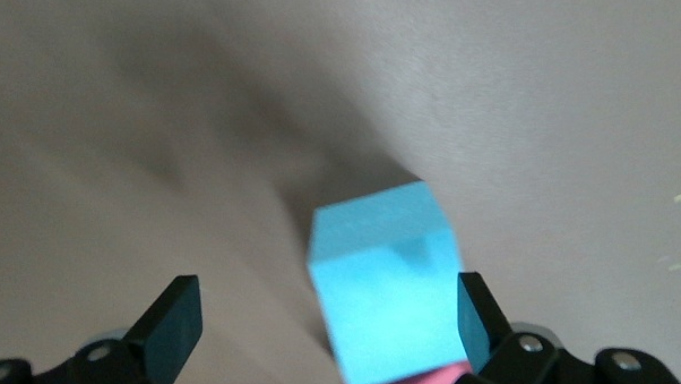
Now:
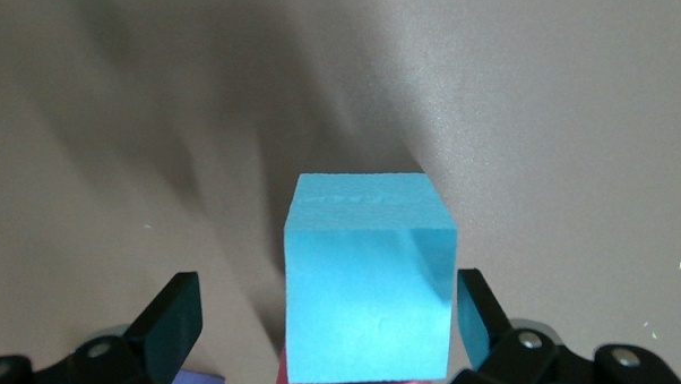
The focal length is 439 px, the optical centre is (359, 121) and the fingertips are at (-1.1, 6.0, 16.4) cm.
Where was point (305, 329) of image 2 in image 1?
[347, 341]
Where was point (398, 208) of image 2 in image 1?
[401, 221]
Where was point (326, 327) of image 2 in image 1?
[364, 336]
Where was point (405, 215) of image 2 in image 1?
[407, 226]
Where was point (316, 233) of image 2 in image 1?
[333, 261]
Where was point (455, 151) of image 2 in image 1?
[450, 156]
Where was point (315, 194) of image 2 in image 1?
[330, 225]
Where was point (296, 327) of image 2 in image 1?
[339, 342]
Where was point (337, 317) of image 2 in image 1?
[370, 326]
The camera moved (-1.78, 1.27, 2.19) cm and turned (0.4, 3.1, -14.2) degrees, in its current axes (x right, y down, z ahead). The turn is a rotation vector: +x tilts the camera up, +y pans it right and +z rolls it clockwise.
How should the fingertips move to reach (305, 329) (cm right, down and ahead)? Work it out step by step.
Match in image 1: (347, 341)
Lens distortion: small
Corrected for the turn = (347, 341) rotated by (-0.4, -3.1, 14.2) degrees = (269, 334)
Shift in x = 269 - 305 = -36 px
Pixels from centre = 269 - 359 = -90 px
Depth = (focal length * move right - pixels from centre * move ahead) / shift = (439 * (-1.78) - (-90) * 2.19) / (-36) = (-781.42 - (-197.1)) / (-36) = -584.32 / (-36) = 16.2 cm
Right of the camera = (x - centre x) * depth / focal length = (305 - 359) * 16.2 / 439 = -2.0 cm
Down from the camera = (y - centre y) * depth / focal length = (329 - 121) * 16.2 / 439 = 7.7 cm
From the fingertips = (right, down, depth) - fingertips = (-2.0, 7.7, 16.2) - (-1.1, 6.0, 16.4) = (-0.9, 1.7, -0.2) cm
Between the fingers? maybe
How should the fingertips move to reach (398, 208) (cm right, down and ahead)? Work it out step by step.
Match in image 1: (401, 221)
Lens distortion: small
Corrected for the turn = (401, 221) rotated by (-0.4, -3.1, 14.2) degrees = (351, 228)
Shift in x = 351 - 398 = -47 px
Pixels from centre = 351 - 359 = -8 px
Depth = (focal length * move right - pixels from centre * move ahead) / shift = (439 * (-1.78) - (-8) * 2.19) / (-47) = (-781.42 - (-17.52)) / (-47) = -763.9 / (-47) = 16.3 cm
Right of the camera = (x - centre x) * depth / focal length = (398 - 359) * 16.3 / 439 = 1.4 cm
Down from the camera = (y - centre y) * depth / focal length = (208 - 121) * 16.3 / 439 = 3.2 cm
From the fingertips = (right, down, depth) - fingertips = (1.4, 3.2, 16.3) - (-1.1, 6.0, 16.4) = (2.5, -2.8, -0.1) cm
Between the fingers? no
